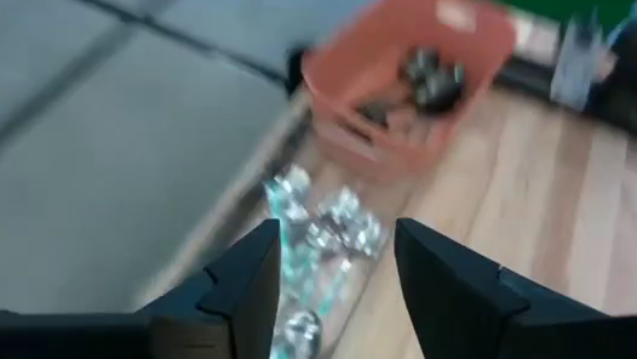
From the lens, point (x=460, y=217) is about 49 cm away.
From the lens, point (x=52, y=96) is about 159 cm away.
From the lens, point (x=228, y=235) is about 45 cm away.
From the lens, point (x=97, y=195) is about 137 cm away.
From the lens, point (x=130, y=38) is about 178 cm away.
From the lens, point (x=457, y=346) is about 7 cm away.
